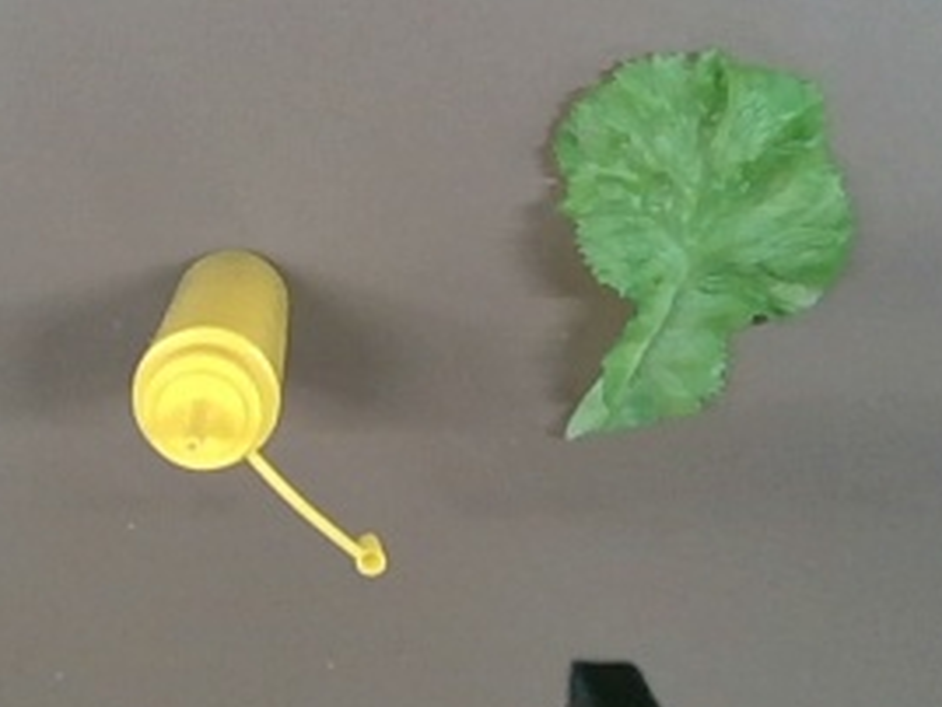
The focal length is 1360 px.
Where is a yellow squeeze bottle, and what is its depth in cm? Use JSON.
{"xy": [211, 369], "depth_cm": 42.6}
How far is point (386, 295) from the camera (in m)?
0.572
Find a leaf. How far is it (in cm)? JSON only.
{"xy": [709, 211], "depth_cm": 54.9}
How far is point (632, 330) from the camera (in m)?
0.556
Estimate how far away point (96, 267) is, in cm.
57.4
